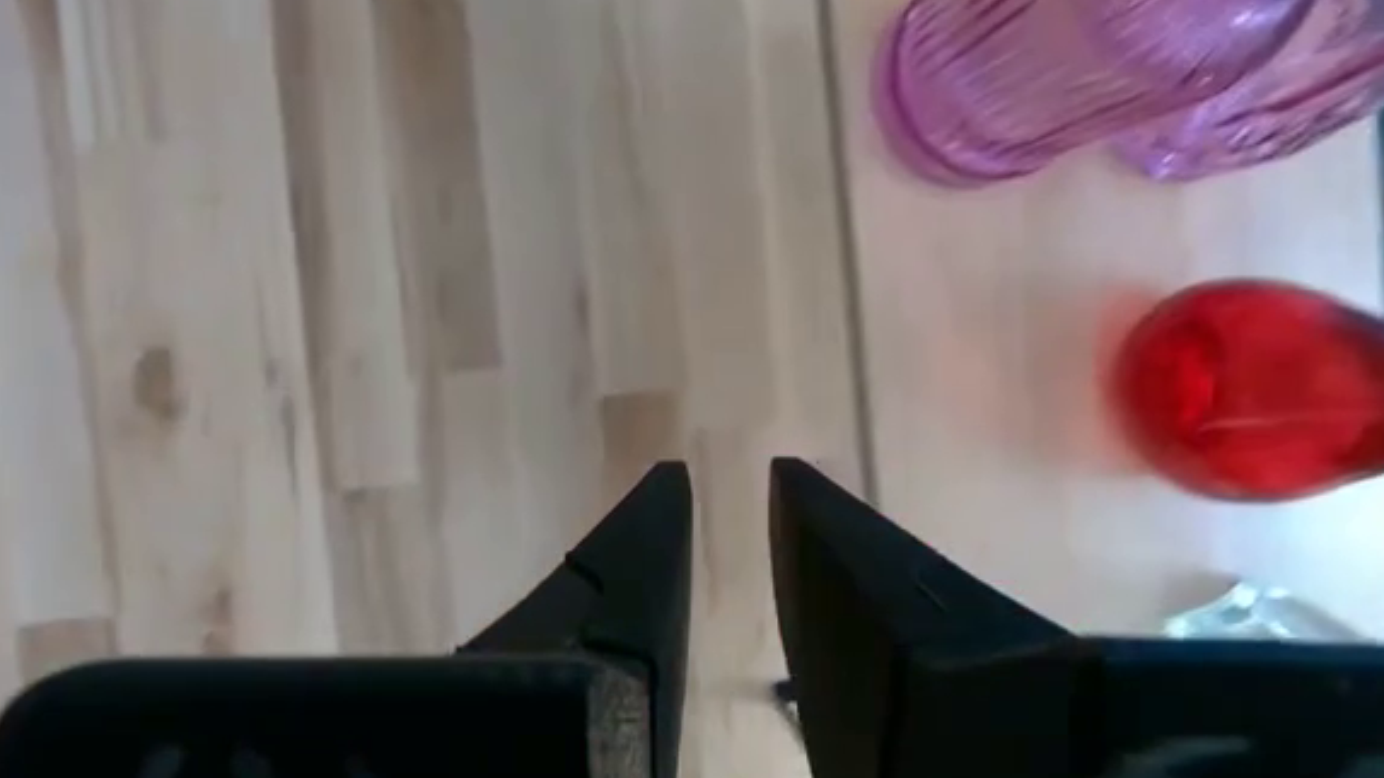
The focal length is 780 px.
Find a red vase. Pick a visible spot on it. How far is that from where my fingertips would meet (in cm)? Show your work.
Where the fingertips would meet: pixel (733, 490), depth ≈ 10.9 cm
Red vase: pixel (1262, 370), depth ≈ 21.5 cm
Forward = object depth - fingertip depth = 21.5 - 10.9 = 10.6 cm
Right of the fingertips ≈ 15.7 cm
Down from the fingertips ≈ -1.5 cm
Distance = √(forward² + right² + down²) = √(10.6² + 15.7² + (-1.5)²) = 19.0 cm
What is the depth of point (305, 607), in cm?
35.8
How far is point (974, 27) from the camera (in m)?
0.22
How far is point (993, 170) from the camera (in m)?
0.23
